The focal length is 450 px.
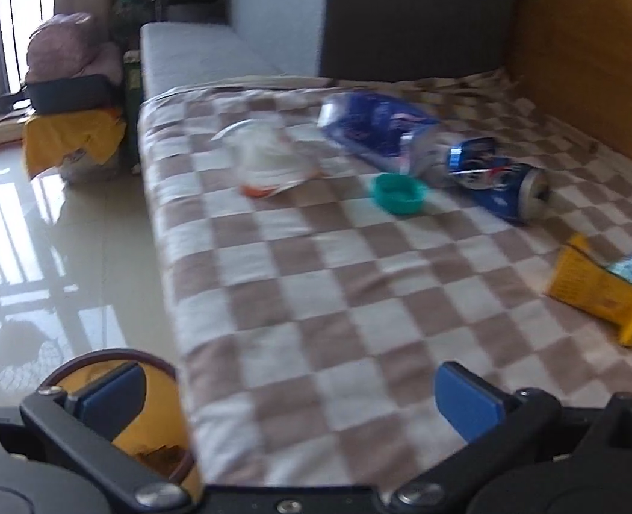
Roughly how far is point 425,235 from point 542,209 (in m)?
0.13

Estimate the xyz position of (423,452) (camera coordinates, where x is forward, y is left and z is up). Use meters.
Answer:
(0.208, -0.055, -0.099)

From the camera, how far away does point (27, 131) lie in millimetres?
1165

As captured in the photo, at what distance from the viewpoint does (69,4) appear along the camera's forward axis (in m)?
1.34

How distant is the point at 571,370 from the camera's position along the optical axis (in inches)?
10.21

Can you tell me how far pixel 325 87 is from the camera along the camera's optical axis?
1.923ft

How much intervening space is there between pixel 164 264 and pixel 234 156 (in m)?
0.16

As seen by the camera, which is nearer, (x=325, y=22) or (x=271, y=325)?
(x=271, y=325)

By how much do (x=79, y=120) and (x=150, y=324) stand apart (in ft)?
2.38

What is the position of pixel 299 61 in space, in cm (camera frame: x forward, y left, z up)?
(64.2, 2.3, 29.9)

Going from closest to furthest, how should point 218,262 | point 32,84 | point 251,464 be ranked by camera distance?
point 251,464 → point 218,262 → point 32,84

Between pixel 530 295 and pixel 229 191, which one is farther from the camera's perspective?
pixel 229 191

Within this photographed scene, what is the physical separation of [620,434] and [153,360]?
58.5cm

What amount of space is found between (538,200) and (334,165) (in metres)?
0.20

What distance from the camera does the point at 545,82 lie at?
0.63 meters

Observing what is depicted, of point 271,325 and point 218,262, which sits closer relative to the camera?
point 271,325

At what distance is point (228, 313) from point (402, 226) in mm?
171

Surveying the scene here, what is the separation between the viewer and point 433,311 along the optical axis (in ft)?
0.96

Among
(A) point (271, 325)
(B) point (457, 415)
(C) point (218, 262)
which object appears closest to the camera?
(B) point (457, 415)

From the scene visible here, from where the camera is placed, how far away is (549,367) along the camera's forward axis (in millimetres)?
261

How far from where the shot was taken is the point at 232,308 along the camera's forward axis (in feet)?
0.90

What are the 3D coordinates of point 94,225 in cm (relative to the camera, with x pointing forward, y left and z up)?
(122.8, 66.3, 9.6)

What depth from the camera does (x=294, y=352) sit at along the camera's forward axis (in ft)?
0.83
